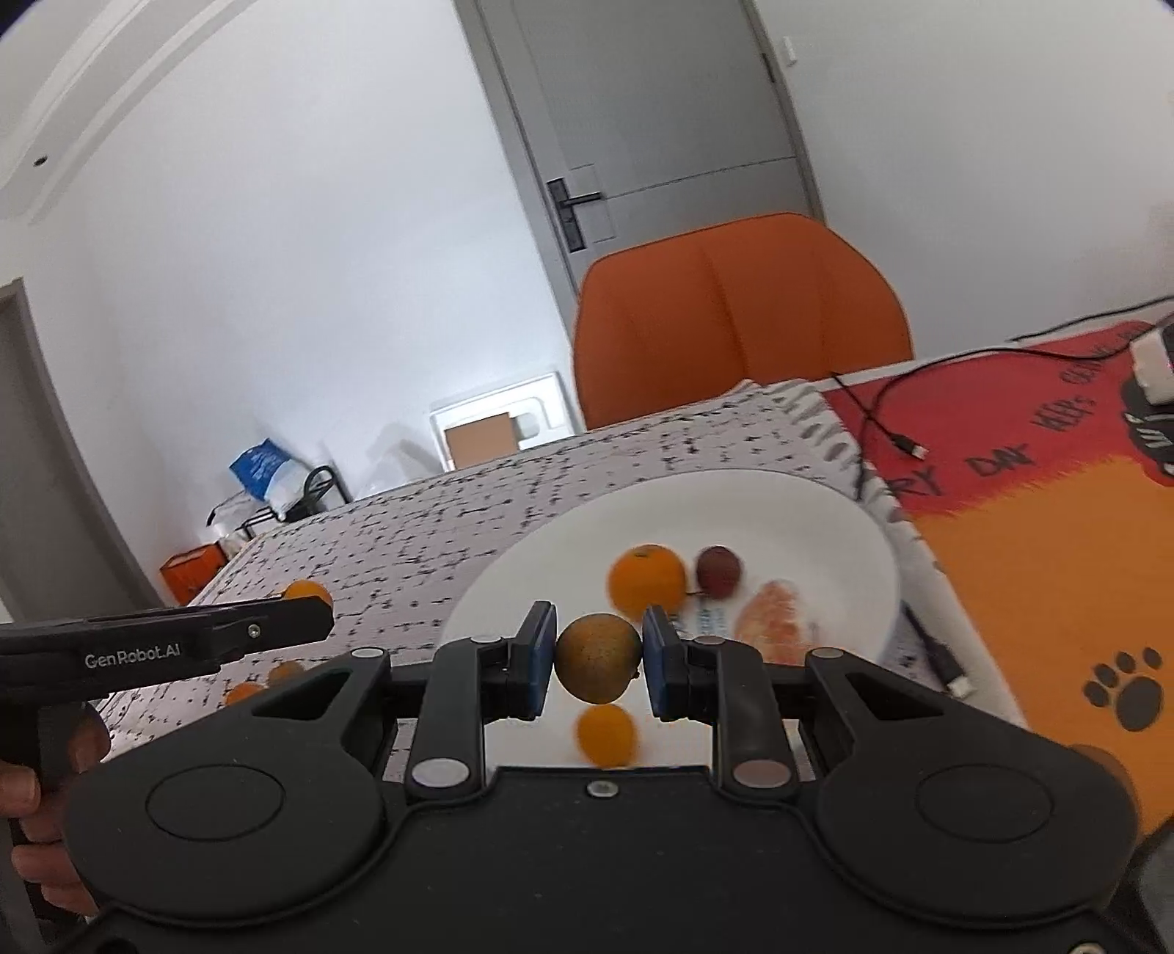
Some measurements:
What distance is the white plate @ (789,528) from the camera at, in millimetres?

approximately 259 mm

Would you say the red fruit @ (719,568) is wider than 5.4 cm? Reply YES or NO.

NO

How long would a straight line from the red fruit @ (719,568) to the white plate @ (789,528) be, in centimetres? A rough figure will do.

approximately 4 cm

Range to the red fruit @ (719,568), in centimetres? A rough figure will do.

approximately 25 cm

